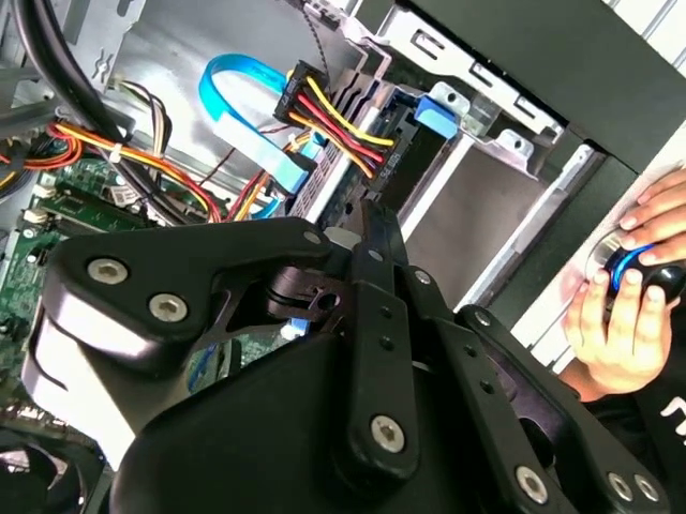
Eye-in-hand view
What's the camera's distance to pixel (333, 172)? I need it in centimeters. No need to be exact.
18 cm
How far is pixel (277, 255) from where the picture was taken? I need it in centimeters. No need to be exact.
10 cm
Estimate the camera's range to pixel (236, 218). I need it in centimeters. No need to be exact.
26 cm
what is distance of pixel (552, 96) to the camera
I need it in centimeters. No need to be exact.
15 cm
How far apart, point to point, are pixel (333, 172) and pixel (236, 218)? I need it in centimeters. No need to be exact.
10 cm
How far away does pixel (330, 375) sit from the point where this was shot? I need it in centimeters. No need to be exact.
8 cm
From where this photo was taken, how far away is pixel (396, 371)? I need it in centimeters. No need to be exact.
8 cm
